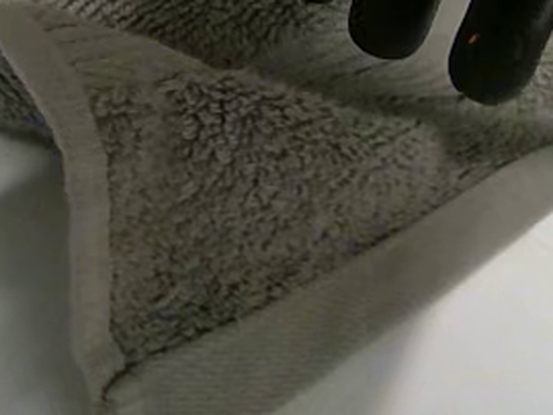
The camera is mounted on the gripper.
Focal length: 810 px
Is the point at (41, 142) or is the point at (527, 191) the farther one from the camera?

the point at (527, 191)

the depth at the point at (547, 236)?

22.8cm

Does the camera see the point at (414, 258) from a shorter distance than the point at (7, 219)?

no

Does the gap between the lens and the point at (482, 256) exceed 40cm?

no

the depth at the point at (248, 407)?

15.1cm

